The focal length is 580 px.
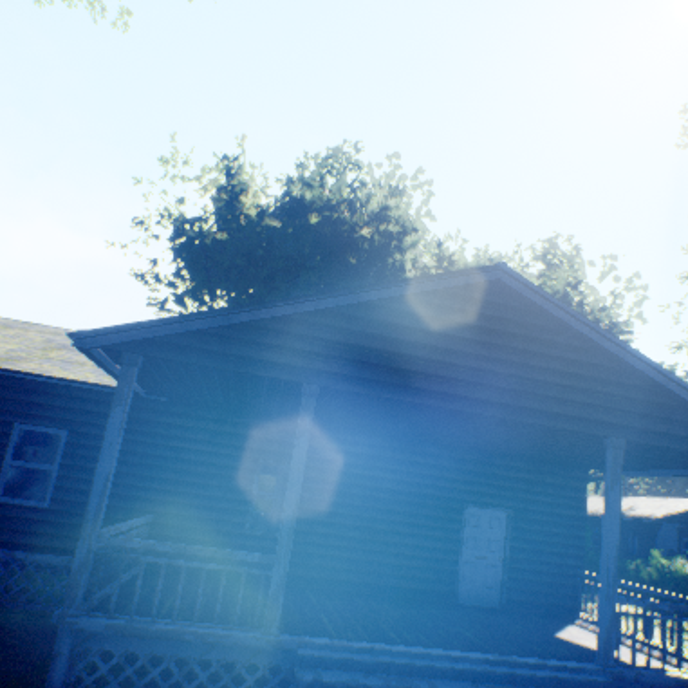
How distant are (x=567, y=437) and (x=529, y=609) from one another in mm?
5742

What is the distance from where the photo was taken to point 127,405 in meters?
7.99

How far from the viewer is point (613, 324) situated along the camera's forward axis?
42855 mm

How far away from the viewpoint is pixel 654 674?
26.6 ft

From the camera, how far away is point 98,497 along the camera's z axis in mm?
7661

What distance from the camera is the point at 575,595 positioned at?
13.3 m

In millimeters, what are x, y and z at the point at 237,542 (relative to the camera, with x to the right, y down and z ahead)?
(-2268, 4318, 12451)

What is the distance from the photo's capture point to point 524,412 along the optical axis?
29.1ft

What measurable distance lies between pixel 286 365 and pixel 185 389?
3076 millimetres

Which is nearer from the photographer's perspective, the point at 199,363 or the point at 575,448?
the point at 199,363

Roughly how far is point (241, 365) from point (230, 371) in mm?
170

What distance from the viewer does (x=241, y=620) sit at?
8.59 metres

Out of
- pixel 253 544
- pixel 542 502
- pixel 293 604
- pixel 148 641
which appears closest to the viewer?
pixel 148 641

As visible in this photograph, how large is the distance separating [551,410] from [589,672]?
12.6 ft

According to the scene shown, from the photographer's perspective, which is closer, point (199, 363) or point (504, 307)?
point (199, 363)

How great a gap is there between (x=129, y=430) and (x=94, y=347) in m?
5.54

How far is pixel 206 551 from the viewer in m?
7.75

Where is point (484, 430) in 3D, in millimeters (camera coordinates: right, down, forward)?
(2569, 1597, 10269)

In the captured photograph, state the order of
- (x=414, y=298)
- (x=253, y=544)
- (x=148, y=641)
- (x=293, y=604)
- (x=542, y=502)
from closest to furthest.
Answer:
(x=148, y=641) < (x=414, y=298) < (x=293, y=604) < (x=253, y=544) < (x=542, y=502)

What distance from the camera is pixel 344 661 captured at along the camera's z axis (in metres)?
7.69

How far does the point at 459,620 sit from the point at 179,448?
268 inches

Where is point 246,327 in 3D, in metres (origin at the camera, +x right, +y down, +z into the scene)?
(-1.39, -0.21, 8.50)
